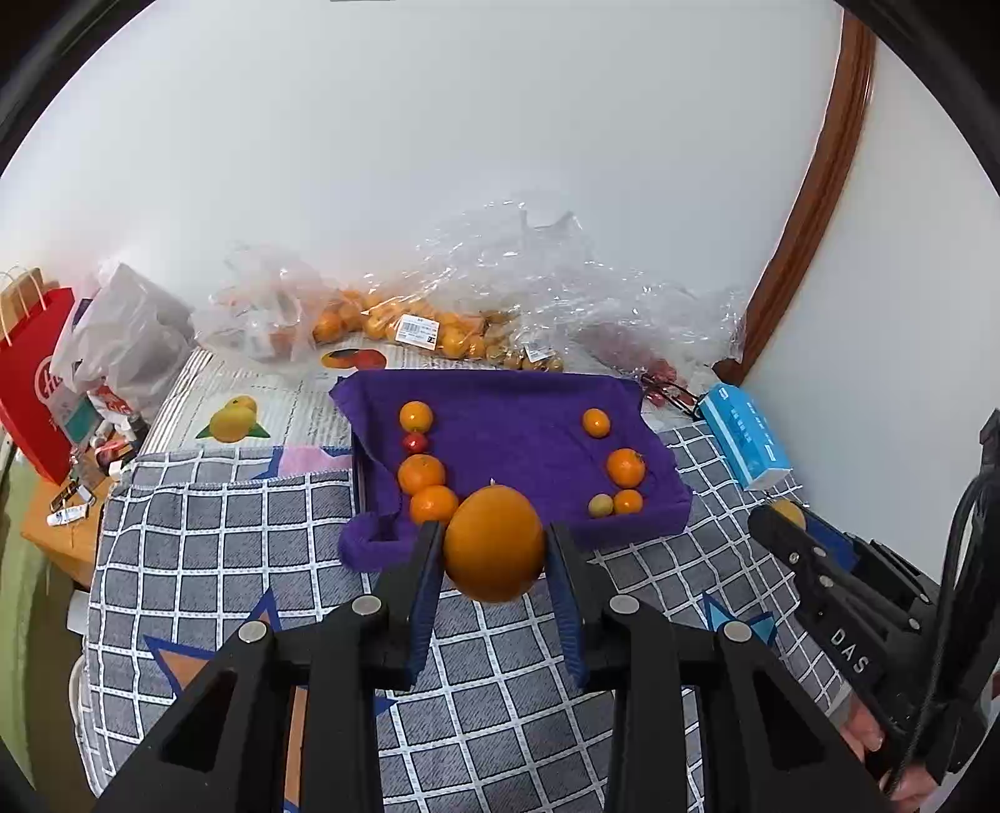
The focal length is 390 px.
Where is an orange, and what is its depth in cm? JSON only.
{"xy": [494, 540], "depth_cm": 10.5}
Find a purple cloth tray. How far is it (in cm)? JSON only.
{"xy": [508, 427], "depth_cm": 43.2}
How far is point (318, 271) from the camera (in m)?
0.48
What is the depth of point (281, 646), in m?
0.06
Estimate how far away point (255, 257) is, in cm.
29.3
